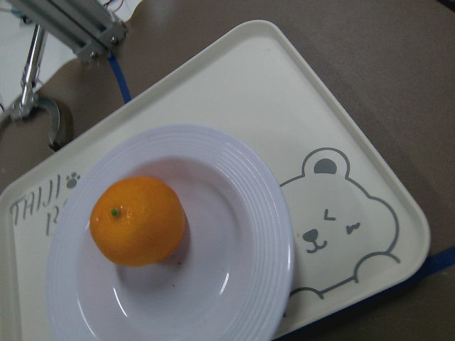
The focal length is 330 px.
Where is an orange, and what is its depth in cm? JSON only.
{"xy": [138, 216], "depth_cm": 22.7}
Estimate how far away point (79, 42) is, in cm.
38.9
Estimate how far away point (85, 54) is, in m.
0.402
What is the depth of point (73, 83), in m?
0.416
